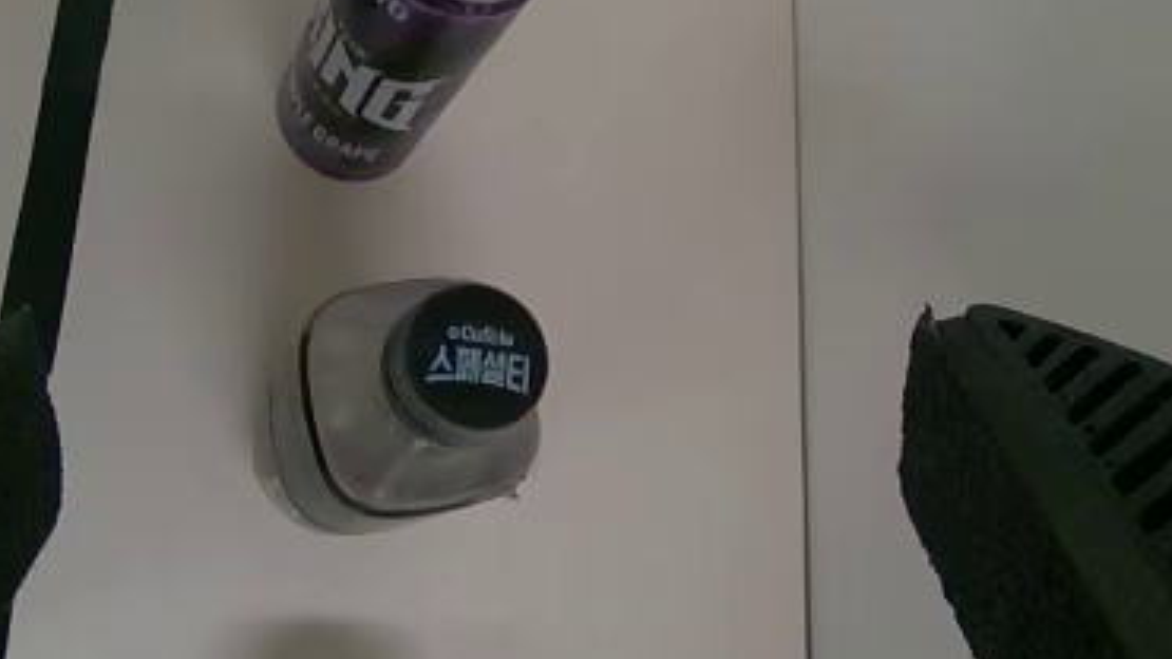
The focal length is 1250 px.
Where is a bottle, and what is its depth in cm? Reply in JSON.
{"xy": [353, 432], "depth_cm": 33.4}
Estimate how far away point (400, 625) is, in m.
0.450
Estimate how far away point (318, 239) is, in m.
0.477
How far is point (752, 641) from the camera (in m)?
0.501
